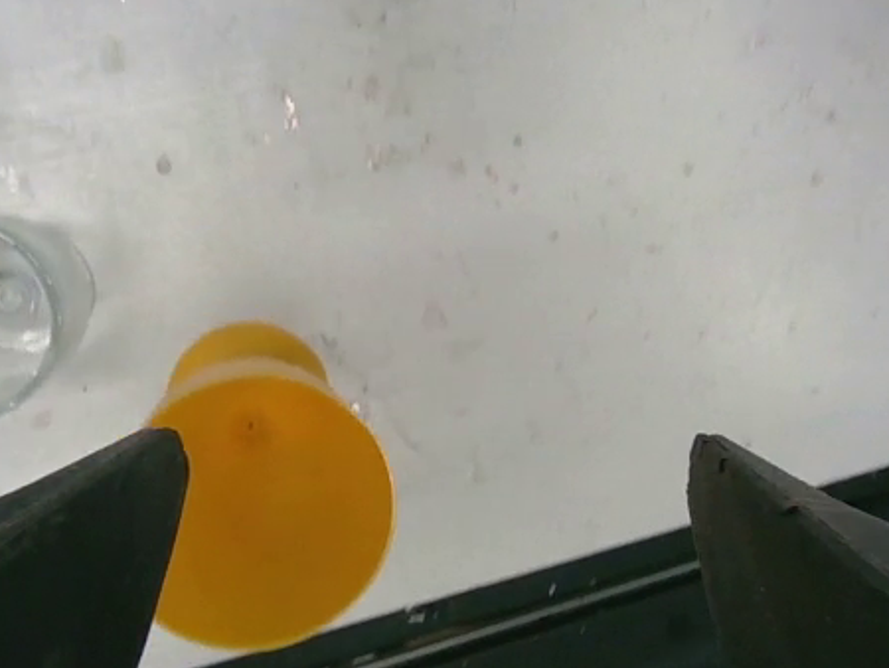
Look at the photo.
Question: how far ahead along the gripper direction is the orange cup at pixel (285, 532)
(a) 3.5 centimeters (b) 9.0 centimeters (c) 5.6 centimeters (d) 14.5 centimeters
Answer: a

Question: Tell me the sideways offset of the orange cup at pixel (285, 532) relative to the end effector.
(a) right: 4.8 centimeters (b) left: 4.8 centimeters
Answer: b

